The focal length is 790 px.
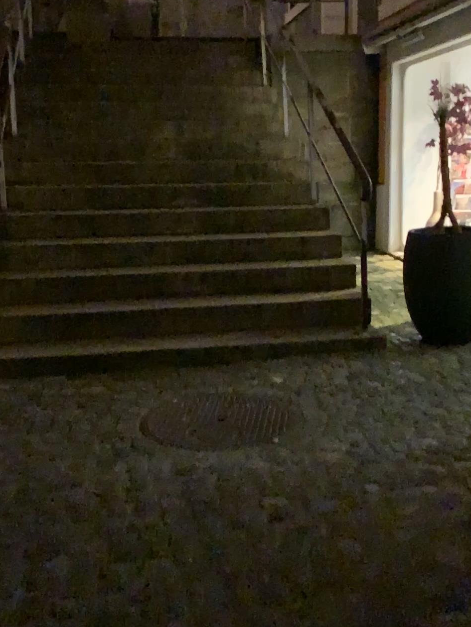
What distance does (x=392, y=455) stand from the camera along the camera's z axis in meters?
3.12

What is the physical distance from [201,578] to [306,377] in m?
1.94

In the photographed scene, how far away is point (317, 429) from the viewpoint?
3447 millimetres

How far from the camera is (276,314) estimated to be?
4.83 meters

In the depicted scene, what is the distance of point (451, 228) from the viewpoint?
4640 mm

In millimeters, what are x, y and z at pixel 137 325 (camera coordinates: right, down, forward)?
(-581, 68, 4721)

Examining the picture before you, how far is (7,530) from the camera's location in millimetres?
2624

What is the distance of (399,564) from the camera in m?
2.35

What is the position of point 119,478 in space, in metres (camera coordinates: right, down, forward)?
(-0.44, 0.62, 3.01)

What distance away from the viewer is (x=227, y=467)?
3.09 m

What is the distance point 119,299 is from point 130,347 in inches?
19.1

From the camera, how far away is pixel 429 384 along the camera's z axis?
393 centimetres

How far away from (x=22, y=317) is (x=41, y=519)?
2185 millimetres

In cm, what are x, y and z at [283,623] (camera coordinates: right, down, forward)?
(13, 82, 212)

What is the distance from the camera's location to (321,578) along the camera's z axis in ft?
7.57
